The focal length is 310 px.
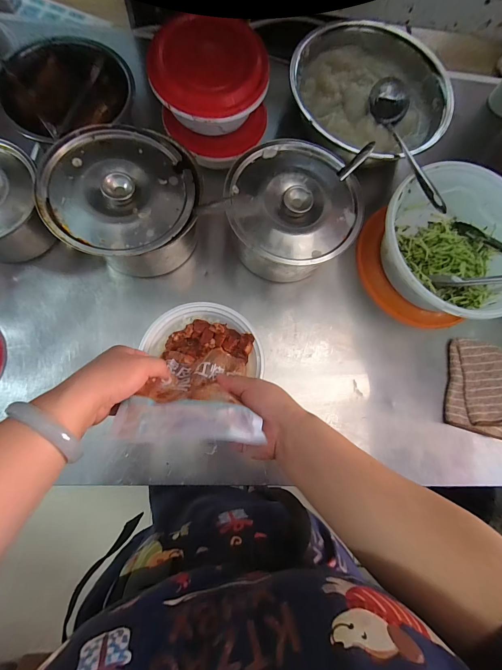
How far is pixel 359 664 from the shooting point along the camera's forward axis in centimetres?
14.1

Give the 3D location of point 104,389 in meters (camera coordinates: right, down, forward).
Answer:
(-0.128, 0.047, 0.271)

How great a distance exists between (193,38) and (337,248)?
34.1 cm

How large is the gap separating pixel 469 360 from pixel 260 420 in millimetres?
417

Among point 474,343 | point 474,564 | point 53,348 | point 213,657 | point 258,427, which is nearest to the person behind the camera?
point 213,657

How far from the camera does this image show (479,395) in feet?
1.64

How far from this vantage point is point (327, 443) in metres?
0.28

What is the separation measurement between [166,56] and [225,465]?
571 mm

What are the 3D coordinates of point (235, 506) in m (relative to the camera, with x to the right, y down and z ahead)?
(-0.017, 0.187, 0.337)

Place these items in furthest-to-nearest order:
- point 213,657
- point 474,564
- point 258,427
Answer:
point 258,427 > point 474,564 > point 213,657

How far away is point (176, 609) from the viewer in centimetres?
17.7

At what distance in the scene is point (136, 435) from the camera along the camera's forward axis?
277 millimetres

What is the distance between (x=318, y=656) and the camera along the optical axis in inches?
5.85

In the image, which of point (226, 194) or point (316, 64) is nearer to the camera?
point (226, 194)

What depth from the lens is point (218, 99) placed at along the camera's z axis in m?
0.43

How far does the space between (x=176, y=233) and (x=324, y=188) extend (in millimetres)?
224

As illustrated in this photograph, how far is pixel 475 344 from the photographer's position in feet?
1.69

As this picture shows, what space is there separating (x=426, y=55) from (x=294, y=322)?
561 millimetres

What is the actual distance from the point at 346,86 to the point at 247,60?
216 mm

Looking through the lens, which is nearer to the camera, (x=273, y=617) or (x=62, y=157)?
(x=273, y=617)

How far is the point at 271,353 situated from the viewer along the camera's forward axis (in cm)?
48.8

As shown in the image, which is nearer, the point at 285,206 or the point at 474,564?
the point at 474,564

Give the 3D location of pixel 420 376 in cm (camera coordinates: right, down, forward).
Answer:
(28.3, 6.9, 51.8)
